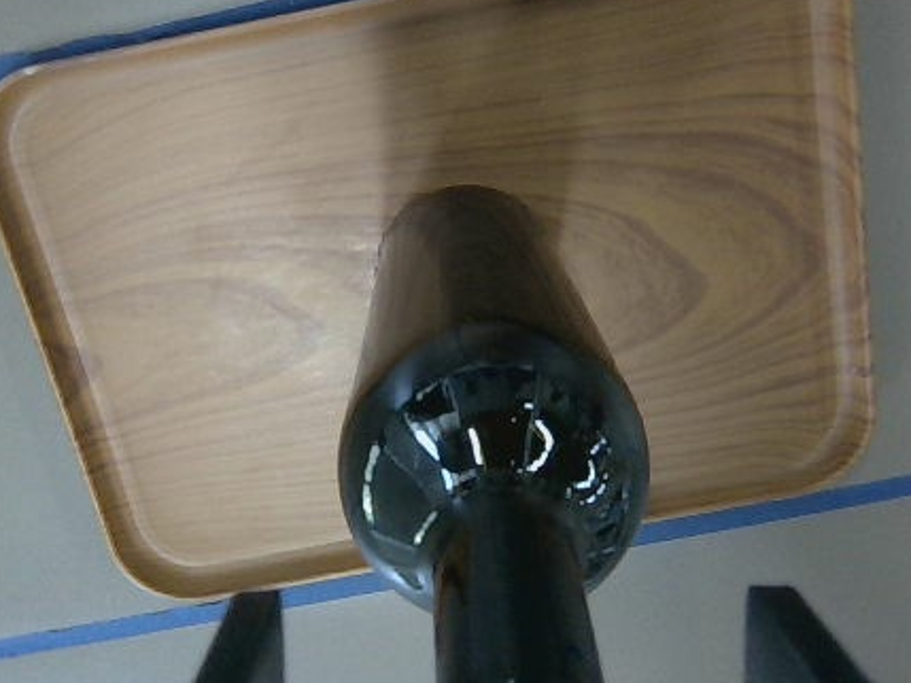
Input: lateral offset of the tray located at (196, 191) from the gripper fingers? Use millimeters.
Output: For the tray: 102 millimeters left.
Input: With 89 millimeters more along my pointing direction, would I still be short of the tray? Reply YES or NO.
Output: YES
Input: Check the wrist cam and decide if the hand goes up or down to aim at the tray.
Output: Direction: up.
